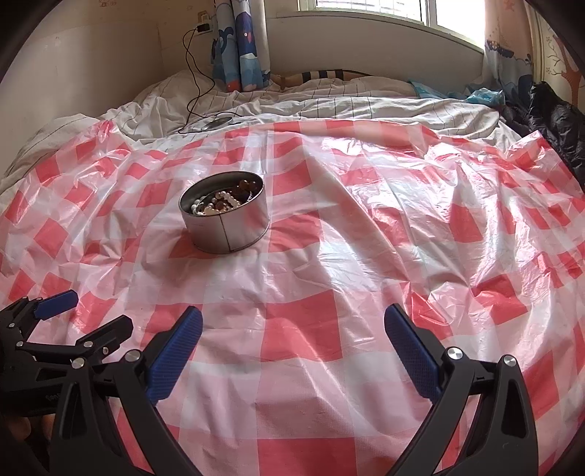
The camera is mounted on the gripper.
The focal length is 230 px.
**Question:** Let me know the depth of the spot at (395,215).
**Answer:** Around 0.231m

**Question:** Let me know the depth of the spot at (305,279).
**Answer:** Around 0.187m

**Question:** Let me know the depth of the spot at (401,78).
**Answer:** Around 0.770m

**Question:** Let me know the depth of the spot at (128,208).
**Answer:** Around 0.285m

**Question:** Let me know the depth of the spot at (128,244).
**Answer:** Around 0.258m

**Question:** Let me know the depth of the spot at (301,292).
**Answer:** Around 0.180m

